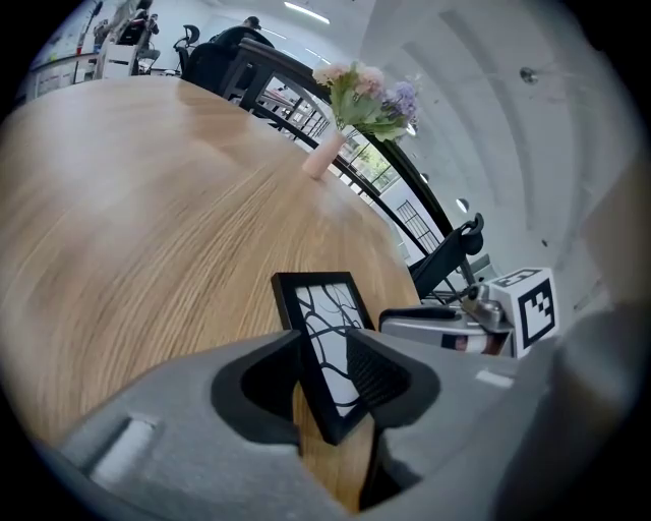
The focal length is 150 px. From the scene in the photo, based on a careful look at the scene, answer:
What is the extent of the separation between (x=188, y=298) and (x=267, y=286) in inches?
2.59

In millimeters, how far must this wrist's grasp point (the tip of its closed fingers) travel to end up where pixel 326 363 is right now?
43

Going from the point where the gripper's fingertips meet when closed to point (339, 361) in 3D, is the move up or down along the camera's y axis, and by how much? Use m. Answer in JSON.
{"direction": "down", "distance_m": 0.047}

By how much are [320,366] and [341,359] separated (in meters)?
0.027

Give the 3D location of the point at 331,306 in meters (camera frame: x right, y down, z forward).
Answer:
(0.006, 0.054, 0.162)

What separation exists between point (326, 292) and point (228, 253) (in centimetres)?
10.7

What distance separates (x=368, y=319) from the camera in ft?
0.623

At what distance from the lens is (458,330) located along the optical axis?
0.111 meters

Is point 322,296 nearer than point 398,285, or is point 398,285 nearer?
point 322,296

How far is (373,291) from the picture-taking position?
10.15 inches

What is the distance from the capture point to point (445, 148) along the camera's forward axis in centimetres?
349.1

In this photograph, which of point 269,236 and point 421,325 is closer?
point 421,325

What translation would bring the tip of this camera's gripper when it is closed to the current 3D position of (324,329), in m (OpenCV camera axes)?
(-0.008, 0.016, 0.031)

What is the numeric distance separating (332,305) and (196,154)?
275 mm

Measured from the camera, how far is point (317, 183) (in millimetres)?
369

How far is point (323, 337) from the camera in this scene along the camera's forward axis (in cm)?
13.5

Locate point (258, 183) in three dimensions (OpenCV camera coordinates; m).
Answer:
(-0.101, -0.113, 0.211)

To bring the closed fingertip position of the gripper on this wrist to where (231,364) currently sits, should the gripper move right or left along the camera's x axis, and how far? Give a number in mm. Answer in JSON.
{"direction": "left", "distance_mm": 54}

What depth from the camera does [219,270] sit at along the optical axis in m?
0.113

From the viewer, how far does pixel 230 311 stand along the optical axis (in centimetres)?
10.2

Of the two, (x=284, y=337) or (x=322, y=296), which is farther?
(x=322, y=296)

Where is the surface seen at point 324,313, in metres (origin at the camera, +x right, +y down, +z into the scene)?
(0.000, 0.058, 0.151)

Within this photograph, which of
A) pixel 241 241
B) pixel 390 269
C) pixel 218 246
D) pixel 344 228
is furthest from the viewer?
pixel 390 269

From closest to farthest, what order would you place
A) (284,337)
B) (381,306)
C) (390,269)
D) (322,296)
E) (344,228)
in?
(284,337), (322,296), (381,306), (344,228), (390,269)

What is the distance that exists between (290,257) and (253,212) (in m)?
0.073

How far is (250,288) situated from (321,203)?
24.7 cm

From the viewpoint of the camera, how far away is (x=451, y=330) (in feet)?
0.370
